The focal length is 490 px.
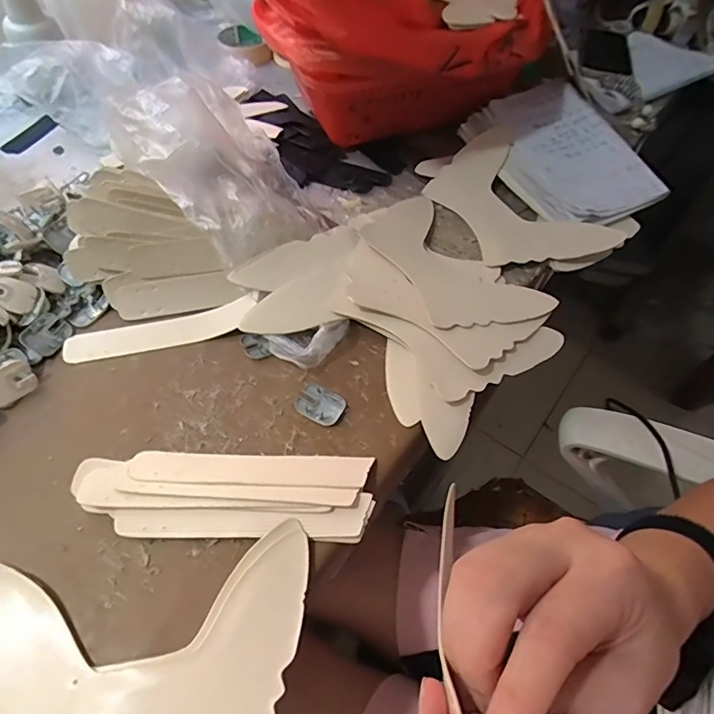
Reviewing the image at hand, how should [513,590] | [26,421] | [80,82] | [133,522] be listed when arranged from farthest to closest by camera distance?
[80,82]
[26,421]
[133,522]
[513,590]

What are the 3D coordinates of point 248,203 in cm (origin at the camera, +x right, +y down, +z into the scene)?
(-10.3, -14.5, 46.3)

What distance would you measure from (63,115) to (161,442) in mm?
482

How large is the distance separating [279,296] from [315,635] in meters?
0.347

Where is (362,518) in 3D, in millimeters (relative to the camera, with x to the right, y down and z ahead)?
(4, 119, 362)

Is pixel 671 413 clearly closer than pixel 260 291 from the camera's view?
No

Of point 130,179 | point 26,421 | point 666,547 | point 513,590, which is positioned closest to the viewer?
point 513,590

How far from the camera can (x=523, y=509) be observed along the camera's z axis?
661mm

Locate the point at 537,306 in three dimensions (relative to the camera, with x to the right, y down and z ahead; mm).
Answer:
(176, -49, 478)

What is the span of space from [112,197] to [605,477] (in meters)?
0.607

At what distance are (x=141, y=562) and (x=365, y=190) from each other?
0.452 metres

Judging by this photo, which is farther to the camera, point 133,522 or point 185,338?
point 185,338

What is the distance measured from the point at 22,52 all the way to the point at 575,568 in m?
0.831

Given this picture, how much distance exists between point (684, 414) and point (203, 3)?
1.391 meters

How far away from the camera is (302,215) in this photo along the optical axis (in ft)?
1.667

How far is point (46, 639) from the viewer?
0.316m

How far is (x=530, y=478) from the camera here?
1162mm

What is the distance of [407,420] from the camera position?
0.415 metres

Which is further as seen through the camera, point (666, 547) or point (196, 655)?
point (196, 655)

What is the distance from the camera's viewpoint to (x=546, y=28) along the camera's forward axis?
21.59 inches

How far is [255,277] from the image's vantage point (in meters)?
0.466

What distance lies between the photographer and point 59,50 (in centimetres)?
58.5

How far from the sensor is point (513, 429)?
1.208m
